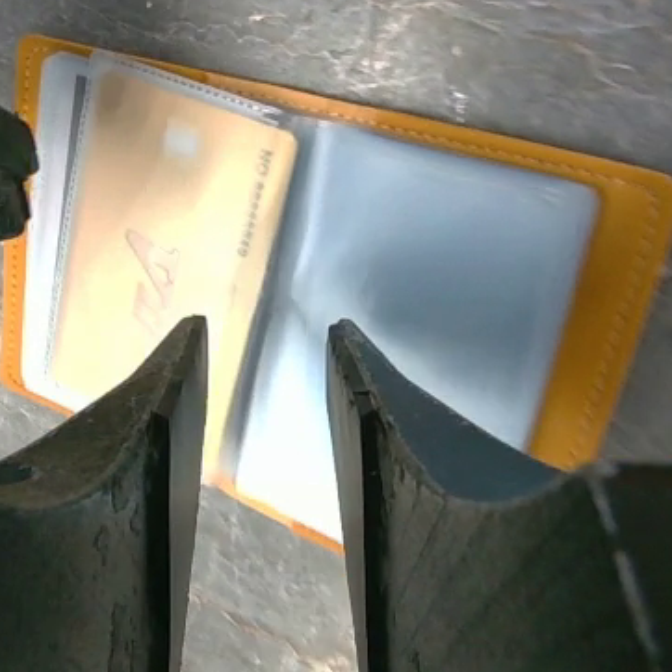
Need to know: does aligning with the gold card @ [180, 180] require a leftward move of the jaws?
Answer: yep
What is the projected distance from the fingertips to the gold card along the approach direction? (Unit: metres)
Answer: 0.039m
